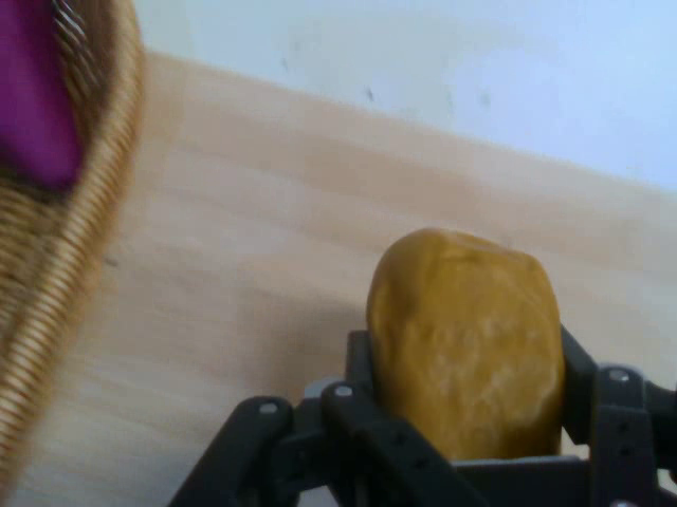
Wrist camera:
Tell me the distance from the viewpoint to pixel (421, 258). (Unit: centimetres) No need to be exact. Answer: 17
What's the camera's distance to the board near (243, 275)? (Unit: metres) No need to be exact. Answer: 0.27
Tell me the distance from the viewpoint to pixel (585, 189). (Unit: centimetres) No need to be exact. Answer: 30
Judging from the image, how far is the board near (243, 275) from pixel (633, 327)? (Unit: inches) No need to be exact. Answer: 7
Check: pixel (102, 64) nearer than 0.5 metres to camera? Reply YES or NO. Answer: YES
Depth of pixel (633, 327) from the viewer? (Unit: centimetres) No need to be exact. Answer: 27
